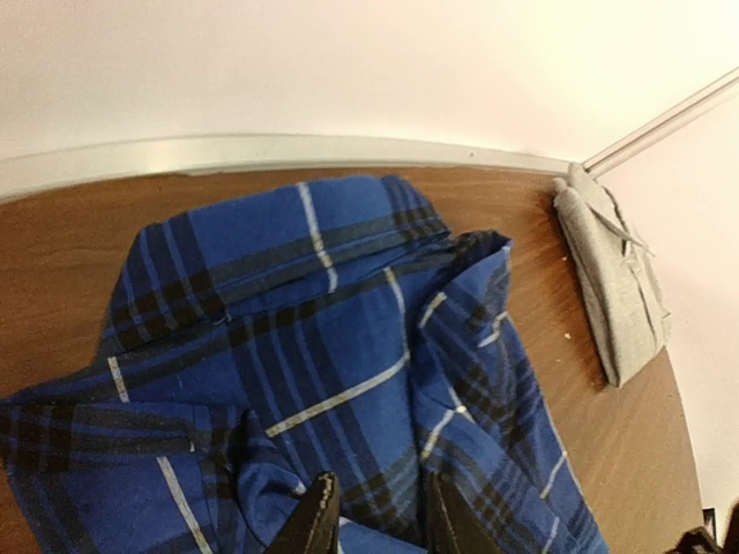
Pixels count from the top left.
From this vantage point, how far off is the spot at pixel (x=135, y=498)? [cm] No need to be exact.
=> 10 cm
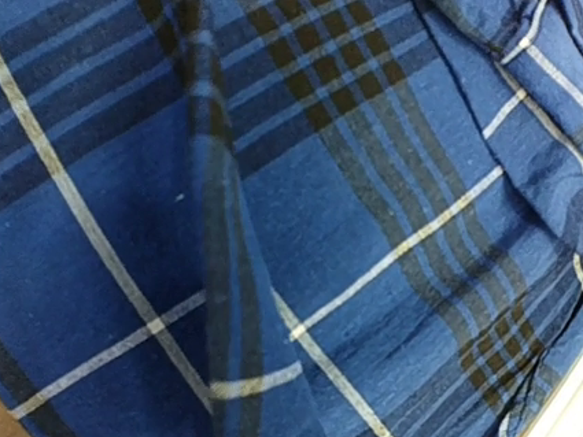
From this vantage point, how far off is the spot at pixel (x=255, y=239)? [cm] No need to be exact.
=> 11 cm
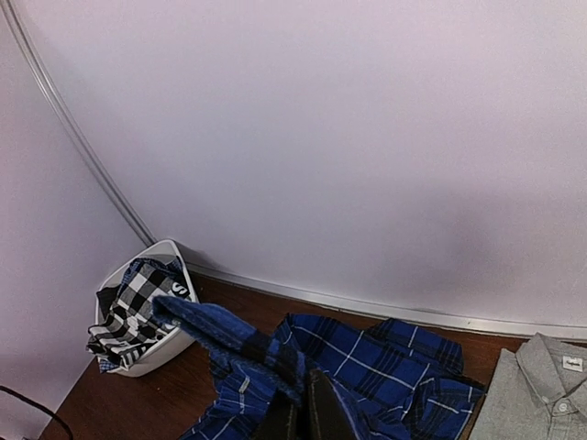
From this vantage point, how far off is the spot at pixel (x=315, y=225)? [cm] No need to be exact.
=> 47 cm
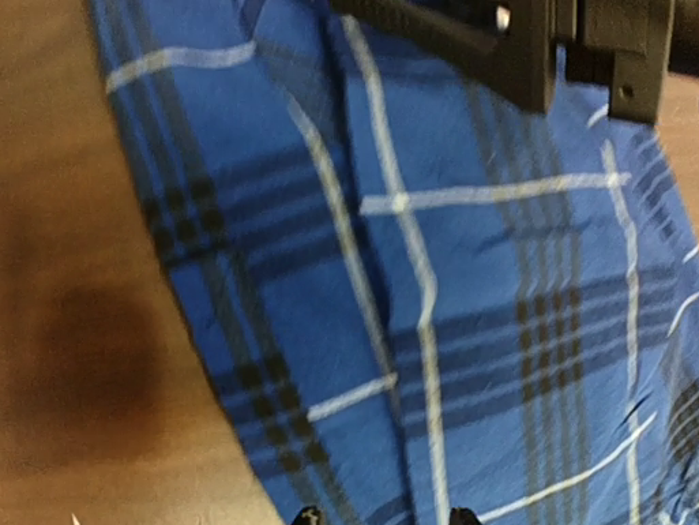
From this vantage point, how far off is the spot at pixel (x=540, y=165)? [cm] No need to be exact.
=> 18 cm
